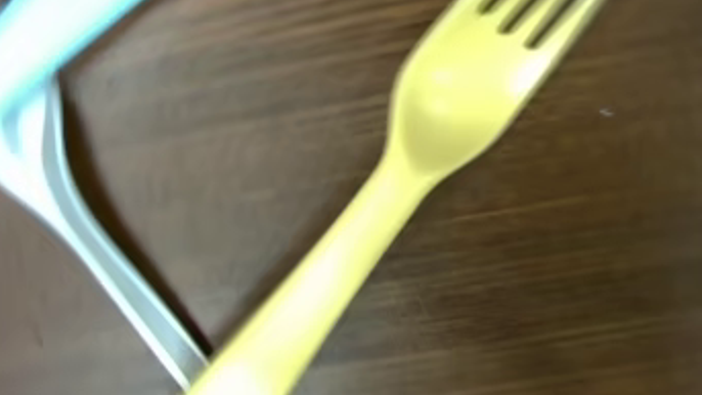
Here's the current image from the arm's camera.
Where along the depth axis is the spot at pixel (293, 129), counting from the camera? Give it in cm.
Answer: Close to 14.9 cm.
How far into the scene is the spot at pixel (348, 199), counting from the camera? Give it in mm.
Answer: Maybe 153 mm.
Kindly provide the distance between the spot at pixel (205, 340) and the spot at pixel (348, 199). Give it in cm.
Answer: It's about 5.4 cm.
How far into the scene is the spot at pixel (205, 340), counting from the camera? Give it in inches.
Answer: Its depth is about 6.7 in.
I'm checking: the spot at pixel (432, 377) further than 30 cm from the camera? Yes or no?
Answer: No.
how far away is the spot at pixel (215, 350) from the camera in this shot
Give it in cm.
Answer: I'd say 17.1 cm.
